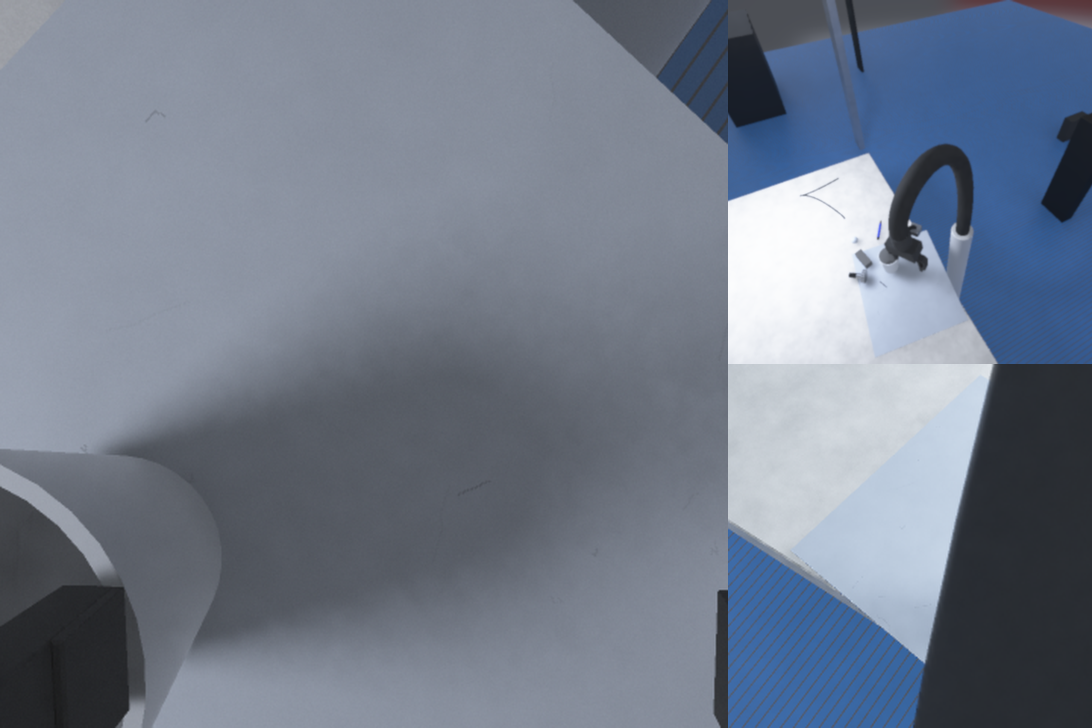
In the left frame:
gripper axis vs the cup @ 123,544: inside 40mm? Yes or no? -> no
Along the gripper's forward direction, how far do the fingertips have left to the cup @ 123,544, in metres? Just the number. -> 0.015
